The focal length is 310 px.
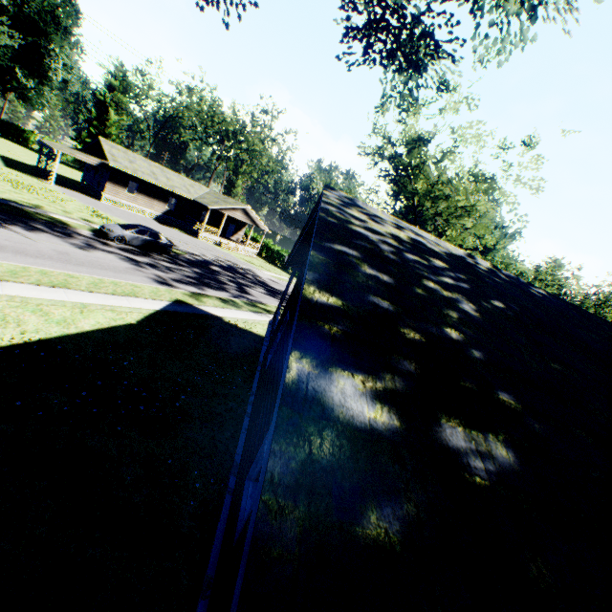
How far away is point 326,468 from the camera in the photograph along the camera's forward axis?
1150 millimetres

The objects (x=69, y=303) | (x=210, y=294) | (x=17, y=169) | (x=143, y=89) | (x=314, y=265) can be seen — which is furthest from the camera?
(x=143, y=89)

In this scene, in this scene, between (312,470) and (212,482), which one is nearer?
(312,470)

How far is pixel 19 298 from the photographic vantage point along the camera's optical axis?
10.2 m

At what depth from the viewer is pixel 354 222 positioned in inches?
172

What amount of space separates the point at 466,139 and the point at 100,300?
23.2 m

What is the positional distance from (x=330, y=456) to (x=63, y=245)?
2110 centimetres

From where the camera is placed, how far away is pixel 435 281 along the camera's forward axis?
145 inches

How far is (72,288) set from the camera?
1240 centimetres

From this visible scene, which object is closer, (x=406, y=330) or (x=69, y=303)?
(x=406, y=330)

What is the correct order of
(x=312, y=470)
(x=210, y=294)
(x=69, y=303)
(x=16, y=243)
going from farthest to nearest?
(x=210, y=294)
(x=16, y=243)
(x=69, y=303)
(x=312, y=470)

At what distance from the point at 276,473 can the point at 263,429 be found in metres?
4.37

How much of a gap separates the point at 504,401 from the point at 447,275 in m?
2.35

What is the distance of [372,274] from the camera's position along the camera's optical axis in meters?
2.98

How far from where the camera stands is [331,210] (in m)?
4.34

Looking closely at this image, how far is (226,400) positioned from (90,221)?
75.8 feet

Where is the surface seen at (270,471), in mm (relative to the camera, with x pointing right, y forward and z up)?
(-123, 1052, -570)

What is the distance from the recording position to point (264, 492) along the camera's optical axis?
0.99 m

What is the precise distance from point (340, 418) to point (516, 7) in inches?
1039

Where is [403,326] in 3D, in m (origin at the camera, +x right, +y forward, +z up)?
(0.75, 2.36, -0.16)

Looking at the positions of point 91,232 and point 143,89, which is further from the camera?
point 143,89

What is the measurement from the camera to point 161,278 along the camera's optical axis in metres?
18.7

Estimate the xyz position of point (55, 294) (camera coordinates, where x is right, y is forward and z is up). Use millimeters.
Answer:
(-9353, 11445, 447)
